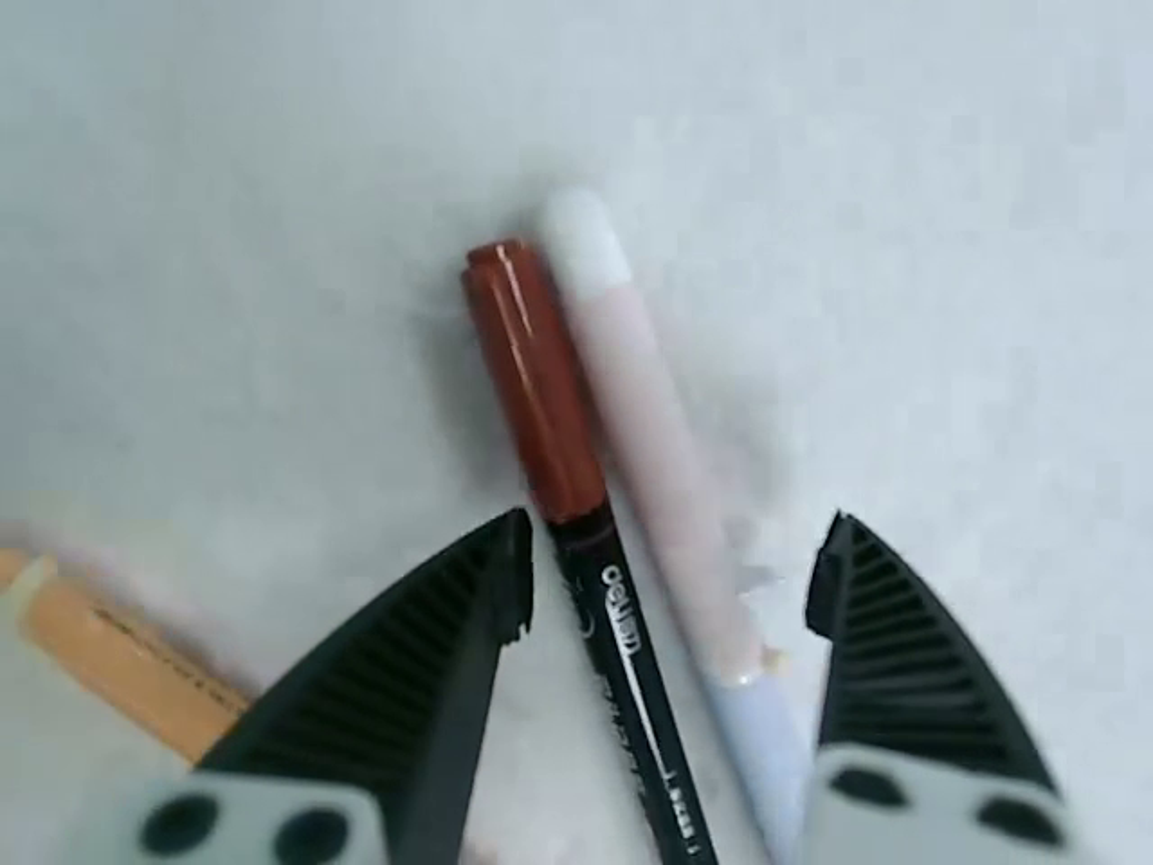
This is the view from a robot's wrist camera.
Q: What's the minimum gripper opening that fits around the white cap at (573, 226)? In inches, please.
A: 0.5 in
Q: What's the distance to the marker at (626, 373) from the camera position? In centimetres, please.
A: 14.0 cm
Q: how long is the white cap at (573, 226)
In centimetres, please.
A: 1.8 cm
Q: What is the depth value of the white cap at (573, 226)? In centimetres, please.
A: 13.4 cm
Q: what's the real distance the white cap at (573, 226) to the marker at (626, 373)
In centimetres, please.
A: 2.6 cm
